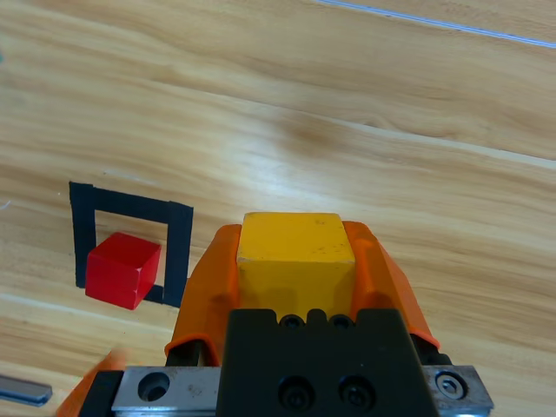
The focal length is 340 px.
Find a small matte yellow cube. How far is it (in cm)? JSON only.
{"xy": [296, 260], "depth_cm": 11.4}
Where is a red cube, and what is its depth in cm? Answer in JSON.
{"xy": [122, 265], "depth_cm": 25.0}
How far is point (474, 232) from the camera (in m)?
0.255
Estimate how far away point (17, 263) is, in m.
0.306
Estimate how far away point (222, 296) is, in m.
0.100
